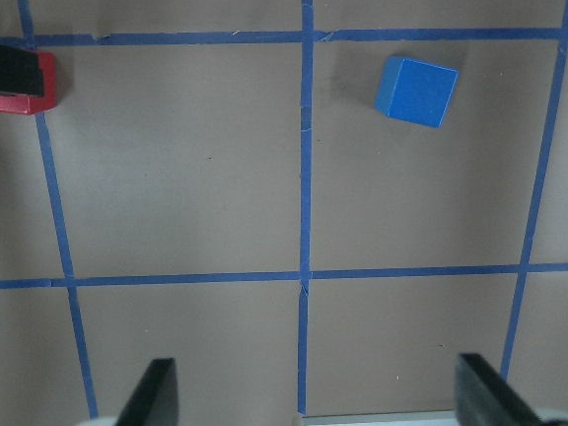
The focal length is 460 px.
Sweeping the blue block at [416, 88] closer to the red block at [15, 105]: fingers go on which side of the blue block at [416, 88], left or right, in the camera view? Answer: right
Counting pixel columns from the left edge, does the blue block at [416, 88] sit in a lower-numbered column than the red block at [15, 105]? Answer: no
